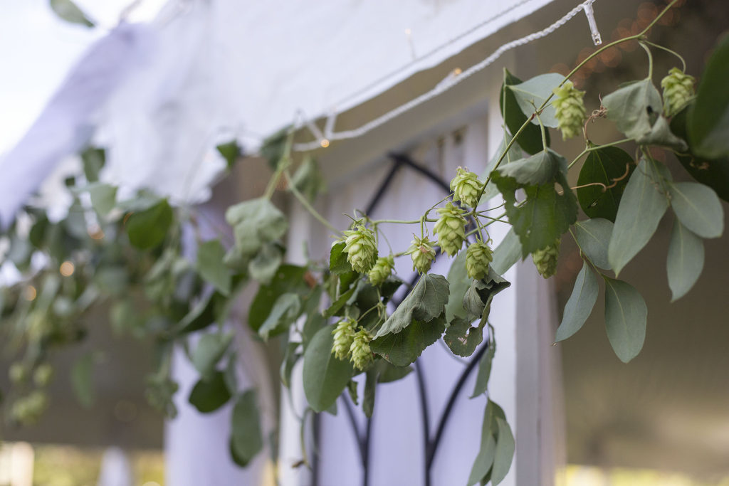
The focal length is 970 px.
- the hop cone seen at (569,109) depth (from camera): 0.60 meters
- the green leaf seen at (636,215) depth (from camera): 0.62 meters
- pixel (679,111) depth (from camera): 0.61 meters
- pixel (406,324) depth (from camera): 0.64 meters
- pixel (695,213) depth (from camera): 0.59 meters
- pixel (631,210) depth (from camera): 0.62 meters
